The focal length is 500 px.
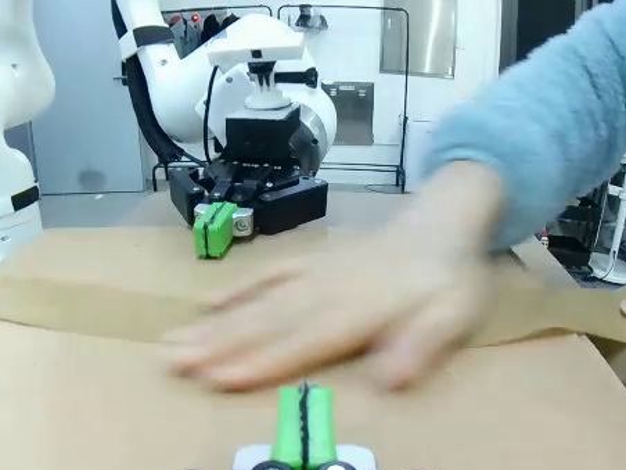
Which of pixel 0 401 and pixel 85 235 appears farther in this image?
pixel 85 235

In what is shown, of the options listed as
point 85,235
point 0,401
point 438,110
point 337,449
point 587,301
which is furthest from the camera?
point 438,110

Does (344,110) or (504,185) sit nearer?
(504,185)

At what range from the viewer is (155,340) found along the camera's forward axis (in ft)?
0.703

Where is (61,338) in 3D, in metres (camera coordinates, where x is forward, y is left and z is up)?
(0.210, 0.119, -0.048)

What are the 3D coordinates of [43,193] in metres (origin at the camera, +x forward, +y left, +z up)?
(3.828, 2.311, 0.400)

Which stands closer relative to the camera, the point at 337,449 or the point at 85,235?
the point at 337,449

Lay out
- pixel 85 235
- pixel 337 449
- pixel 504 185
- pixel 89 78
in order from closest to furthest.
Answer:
pixel 337 449 → pixel 504 185 → pixel 85 235 → pixel 89 78

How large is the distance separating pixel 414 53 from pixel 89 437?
4.021m

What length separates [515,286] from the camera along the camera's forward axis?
0.270 metres

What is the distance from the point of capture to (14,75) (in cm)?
58.7

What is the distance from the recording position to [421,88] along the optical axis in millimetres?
3842

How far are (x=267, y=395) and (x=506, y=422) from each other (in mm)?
92

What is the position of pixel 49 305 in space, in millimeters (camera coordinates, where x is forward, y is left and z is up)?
(237, 141, -36)

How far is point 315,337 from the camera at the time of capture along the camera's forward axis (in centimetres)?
20.0

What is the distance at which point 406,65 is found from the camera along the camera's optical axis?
3776 mm

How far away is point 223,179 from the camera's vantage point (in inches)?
14.49

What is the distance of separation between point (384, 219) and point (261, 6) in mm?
3466

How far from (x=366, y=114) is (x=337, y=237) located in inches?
147.66

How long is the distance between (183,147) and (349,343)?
38.9cm

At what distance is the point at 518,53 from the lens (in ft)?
12.211

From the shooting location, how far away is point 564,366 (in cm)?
19.9

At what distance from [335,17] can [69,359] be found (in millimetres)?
3908
